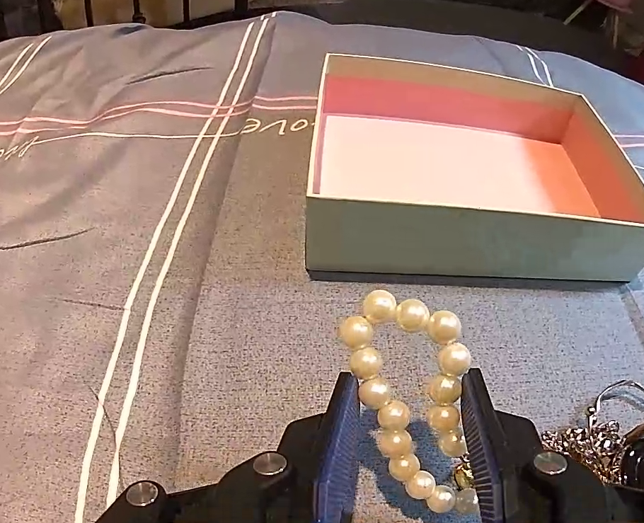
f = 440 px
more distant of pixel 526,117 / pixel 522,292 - Pixel 526,117
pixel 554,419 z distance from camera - 163 mm
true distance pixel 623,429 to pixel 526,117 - 240 mm
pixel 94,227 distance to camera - 243 mm
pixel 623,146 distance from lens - 326 mm
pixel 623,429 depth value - 157 mm
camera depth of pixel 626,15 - 2072 mm
